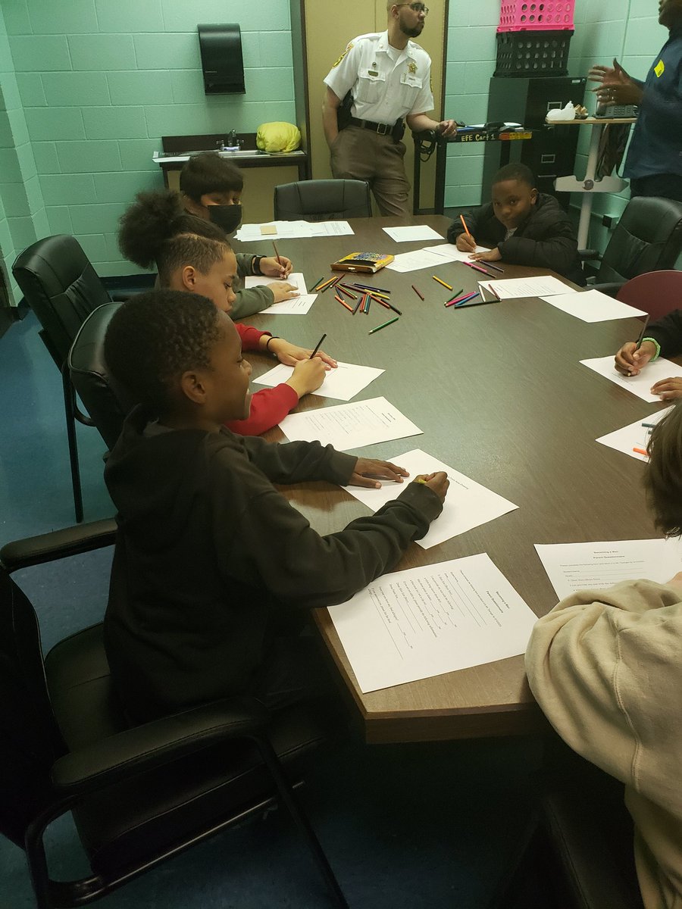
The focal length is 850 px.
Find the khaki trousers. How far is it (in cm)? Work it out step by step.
Pixel: (373, 167)
Edges: (340, 132), (409, 213)
Size in pixels = √((409 − 340)² + (213 − 132)²) = 106 px
True size ≈ 52.0 cm
Depth = focal length × true size / size in pixels = 850 × 52.0 / 106 = 417.0 cm
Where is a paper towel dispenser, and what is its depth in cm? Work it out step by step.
Pixel: (222, 59)
Edges: (217, 26), (226, 94)
Size in pixels = √((226 − 217)² + (94 − 26)²) = 69 px
True size ≈ 34.0 cm
Depth = focal length × true size / size in pixels = 850 × 34.0 / 69 = 418.8 cm
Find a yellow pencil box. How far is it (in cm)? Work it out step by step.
Pixel: (362, 262)
Edges: (330, 265), (392, 259)
Size in pixels = √((392 − 330)² + (265 − 259)²) = 62 px
True size ≈ 20.2 cm
Depth = focal length × true size / size in pixels = 850 × 20.2 / 62 = 276.9 cm
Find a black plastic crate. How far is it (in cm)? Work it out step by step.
Pixel: (533, 53)
Edges: (497, 56), (567, 50)
Size in pixels = √((567 − 497)² + (56 − 50)²) = 70 px
True size ≈ 35.7 cm
Depth = focal length × true size / size in pixels = 850 × 35.7 / 70 = 433.5 cm
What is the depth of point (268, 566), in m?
1.573
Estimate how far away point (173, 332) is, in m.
1.618
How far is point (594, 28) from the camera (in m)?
4.453
